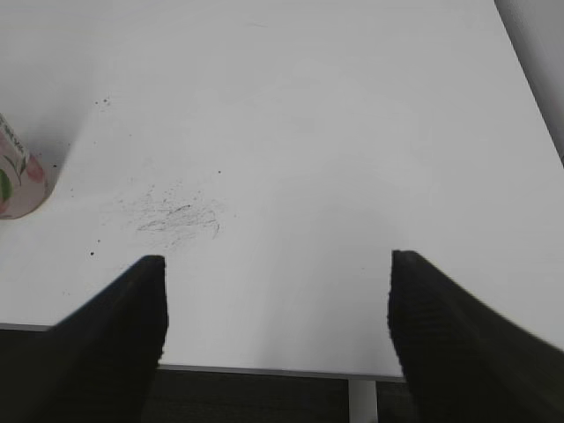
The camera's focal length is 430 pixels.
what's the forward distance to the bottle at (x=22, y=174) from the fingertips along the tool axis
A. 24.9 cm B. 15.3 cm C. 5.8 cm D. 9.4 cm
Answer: A. 24.9 cm
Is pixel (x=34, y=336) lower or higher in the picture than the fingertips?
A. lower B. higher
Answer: A. lower
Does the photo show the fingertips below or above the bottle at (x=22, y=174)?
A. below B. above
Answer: A. below
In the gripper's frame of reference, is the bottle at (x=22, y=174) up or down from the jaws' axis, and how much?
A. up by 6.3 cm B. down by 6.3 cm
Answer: B. down by 6.3 cm
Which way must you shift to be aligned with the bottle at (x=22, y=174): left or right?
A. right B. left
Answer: B. left
